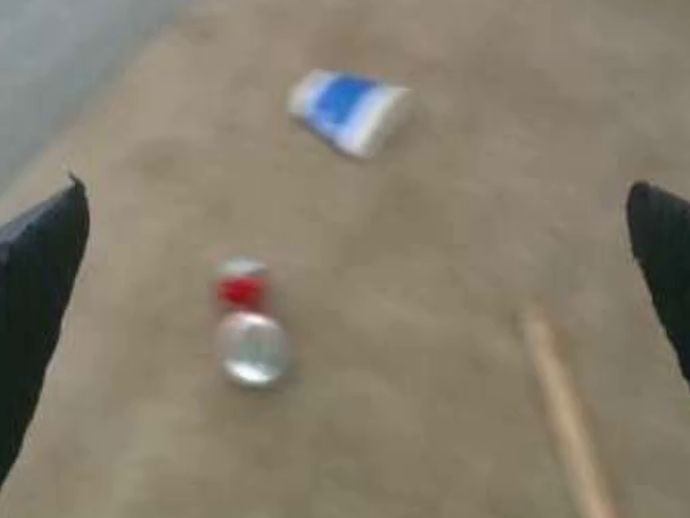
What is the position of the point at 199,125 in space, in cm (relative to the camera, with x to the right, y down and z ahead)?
(-19.9, -13.7, 87.8)

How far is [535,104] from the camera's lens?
0.830 meters

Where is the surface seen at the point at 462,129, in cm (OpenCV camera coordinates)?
(14.2, -12.1, 81.6)

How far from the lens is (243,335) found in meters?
0.613

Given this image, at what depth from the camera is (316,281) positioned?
698 mm

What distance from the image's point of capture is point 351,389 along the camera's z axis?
2.034 ft

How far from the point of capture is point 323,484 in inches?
22.36

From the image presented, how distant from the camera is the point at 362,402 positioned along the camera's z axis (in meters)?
0.611

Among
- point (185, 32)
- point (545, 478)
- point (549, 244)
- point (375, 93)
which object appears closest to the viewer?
point (545, 478)

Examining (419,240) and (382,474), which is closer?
(382,474)

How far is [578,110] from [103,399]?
1.977ft

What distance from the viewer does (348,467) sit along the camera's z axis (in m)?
0.576

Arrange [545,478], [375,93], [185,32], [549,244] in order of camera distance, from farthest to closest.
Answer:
[185,32] > [375,93] > [549,244] > [545,478]

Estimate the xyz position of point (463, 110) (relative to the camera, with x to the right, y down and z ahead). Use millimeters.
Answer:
(148, -143, 841)

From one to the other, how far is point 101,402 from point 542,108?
22.53 inches

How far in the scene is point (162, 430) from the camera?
61.0 centimetres

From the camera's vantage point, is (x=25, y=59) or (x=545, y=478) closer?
(x=545, y=478)

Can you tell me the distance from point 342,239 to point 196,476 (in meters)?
0.254

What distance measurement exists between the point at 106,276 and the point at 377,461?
0.354m

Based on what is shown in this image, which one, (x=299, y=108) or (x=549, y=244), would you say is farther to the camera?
(x=299, y=108)

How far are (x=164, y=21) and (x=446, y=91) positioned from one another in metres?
0.484

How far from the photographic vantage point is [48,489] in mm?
586

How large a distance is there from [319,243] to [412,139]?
0.563 ft
